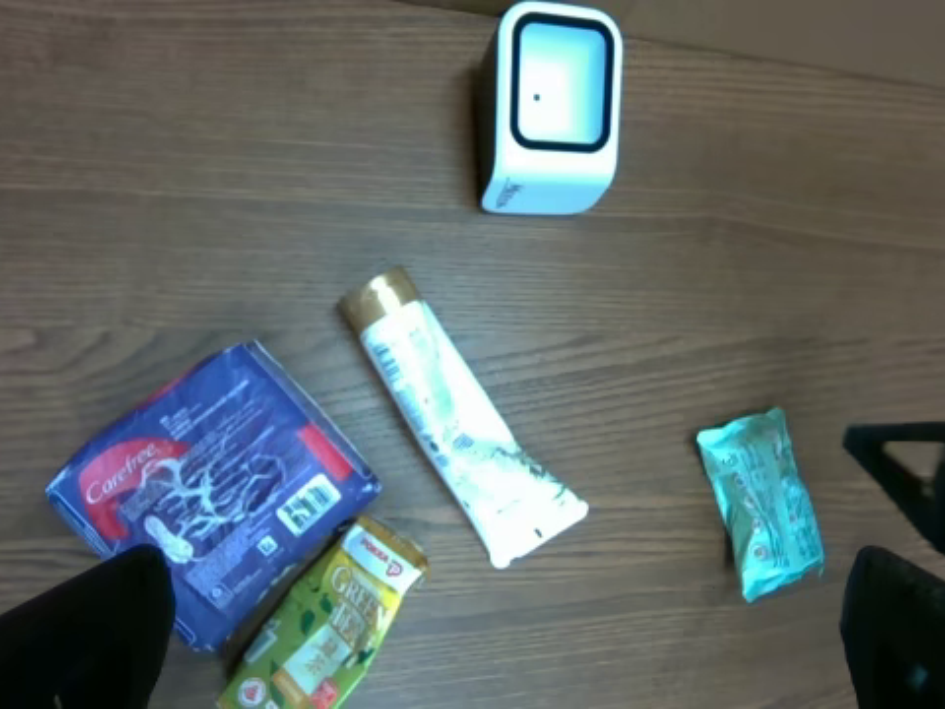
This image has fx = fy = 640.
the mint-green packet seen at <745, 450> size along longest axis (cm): 13
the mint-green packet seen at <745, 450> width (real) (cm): 7
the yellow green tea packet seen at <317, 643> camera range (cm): 36
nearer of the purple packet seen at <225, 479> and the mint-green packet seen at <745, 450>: purple packet
